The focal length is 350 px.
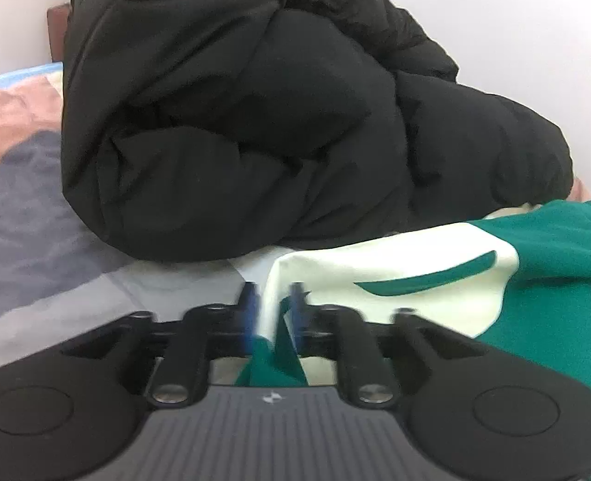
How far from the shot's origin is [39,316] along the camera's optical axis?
159mm

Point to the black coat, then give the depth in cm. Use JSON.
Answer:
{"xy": [275, 105], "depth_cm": 18.6}

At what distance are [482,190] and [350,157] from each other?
16.2 centimetres

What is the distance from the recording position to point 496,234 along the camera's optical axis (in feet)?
0.642

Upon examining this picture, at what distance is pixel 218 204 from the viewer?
7.47 inches

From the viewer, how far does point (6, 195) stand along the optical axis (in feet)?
0.666

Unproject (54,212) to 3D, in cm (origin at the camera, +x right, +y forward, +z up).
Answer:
(-17.2, 20.6, 1.7)

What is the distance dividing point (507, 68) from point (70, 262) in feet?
5.284

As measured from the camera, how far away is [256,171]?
202 mm

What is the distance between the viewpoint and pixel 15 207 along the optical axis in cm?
20.0

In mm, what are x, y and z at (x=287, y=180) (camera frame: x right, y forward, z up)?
(-5, 212, 37)

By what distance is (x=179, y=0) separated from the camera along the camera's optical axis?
15.4 cm

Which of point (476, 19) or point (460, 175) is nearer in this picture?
point (460, 175)

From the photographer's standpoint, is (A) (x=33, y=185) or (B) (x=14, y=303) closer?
(B) (x=14, y=303)

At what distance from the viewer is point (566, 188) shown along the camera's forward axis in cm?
36.9

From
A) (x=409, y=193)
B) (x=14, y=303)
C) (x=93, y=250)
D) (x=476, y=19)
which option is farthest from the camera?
(x=476, y=19)

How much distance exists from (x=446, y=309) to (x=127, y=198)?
0.187m

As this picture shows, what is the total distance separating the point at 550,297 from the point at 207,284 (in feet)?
0.686
